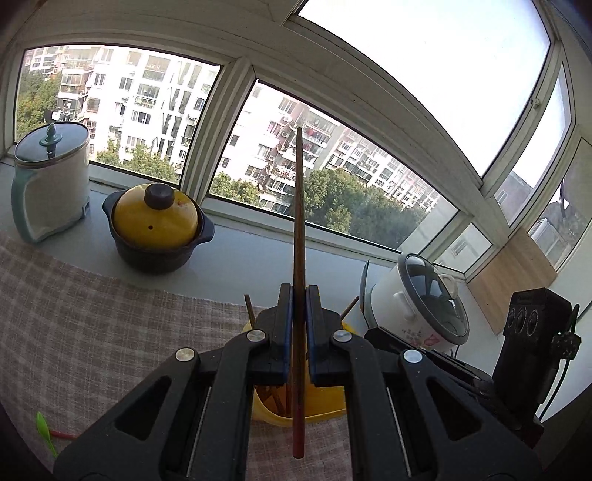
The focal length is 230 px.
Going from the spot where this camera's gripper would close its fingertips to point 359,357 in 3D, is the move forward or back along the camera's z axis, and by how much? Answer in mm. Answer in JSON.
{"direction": "back", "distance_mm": 65}

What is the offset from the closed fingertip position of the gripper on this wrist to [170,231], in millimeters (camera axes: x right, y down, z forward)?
(-181, -38, 160)

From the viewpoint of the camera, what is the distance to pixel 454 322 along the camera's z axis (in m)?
0.383

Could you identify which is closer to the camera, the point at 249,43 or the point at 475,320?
the point at 249,43

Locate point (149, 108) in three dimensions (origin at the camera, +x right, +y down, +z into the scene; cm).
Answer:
(-29.5, -25.0, 33.4)

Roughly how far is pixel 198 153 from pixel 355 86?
0.317 metres

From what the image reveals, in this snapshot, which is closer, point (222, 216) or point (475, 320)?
point (222, 216)

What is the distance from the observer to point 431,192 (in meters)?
0.645

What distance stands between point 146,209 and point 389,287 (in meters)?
0.480

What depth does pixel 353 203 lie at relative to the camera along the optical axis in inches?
24.30

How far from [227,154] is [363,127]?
0.289 m

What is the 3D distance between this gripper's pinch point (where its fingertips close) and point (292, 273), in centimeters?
36.5

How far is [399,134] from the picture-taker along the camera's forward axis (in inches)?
16.41

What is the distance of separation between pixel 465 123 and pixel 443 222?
40.9 cm

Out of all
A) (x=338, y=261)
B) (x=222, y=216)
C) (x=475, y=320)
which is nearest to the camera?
(x=222, y=216)

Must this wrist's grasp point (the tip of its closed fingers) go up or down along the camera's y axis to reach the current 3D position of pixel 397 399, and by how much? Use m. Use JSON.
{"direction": "down", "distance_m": 0.021}

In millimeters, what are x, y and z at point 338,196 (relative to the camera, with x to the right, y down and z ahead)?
(110, -97, 591)

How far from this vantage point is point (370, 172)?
0.554 metres

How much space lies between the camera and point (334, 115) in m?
0.425

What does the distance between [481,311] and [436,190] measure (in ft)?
3.338

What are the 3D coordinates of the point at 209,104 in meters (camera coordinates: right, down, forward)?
(-0.155, -0.228, 0.336)

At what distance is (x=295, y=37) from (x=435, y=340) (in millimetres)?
600

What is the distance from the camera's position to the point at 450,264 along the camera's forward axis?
1067mm

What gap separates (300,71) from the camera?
0.308 metres

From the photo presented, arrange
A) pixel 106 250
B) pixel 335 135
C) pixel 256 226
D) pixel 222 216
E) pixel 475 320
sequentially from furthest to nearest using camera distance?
pixel 475 320 → pixel 256 226 → pixel 222 216 → pixel 335 135 → pixel 106 250

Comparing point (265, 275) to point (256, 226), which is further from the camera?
point (256, 226)

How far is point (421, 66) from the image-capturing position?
14.40 inches
